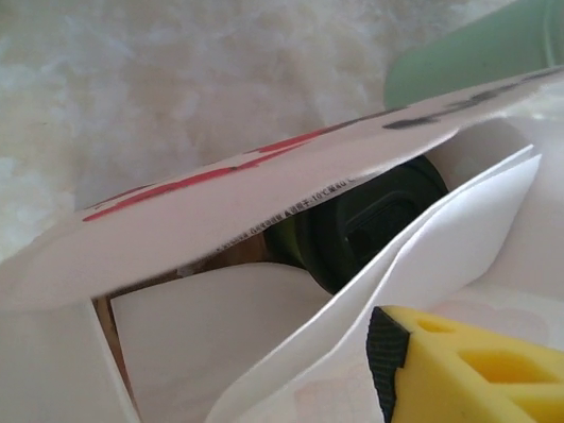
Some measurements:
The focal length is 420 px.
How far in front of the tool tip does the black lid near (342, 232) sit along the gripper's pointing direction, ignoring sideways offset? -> Roughly 0.103 meters.
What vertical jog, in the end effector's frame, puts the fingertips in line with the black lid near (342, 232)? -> You'd move 0.045 meters down.
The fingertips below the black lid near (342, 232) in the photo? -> Yes.
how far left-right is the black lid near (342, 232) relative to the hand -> That's 0.058 meters to the right.
